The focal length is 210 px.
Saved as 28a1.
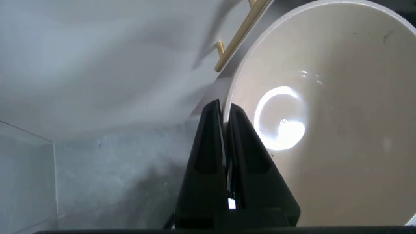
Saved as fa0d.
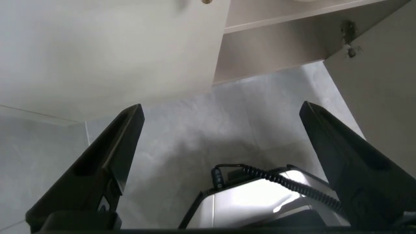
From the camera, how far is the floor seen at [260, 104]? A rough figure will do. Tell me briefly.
The camera is 73cm from the floor seen at [260, 104].
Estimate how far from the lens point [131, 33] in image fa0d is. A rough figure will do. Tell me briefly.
The camera is 25cm from point [131, 33] in image fa0d.
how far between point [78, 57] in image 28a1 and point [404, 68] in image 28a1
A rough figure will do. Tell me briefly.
~30cm
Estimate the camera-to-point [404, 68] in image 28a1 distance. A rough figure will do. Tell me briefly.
Looks like 14cm.
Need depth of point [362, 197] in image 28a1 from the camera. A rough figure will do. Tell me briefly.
Maybe 15cm.
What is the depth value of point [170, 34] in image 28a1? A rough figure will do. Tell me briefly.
Maybe 25cm.
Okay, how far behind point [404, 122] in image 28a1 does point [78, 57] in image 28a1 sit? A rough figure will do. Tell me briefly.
Approximately 10cm.
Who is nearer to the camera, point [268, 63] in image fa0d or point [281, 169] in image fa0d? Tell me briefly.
Looks like point [281, 169] in image fa0d.
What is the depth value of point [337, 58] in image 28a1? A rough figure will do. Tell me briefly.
Roughly 15cm from the viewpoint.
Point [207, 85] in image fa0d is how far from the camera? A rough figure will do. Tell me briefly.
Somewhere near 57cm.
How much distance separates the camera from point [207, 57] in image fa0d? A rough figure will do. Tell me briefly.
The depth is 39cm.
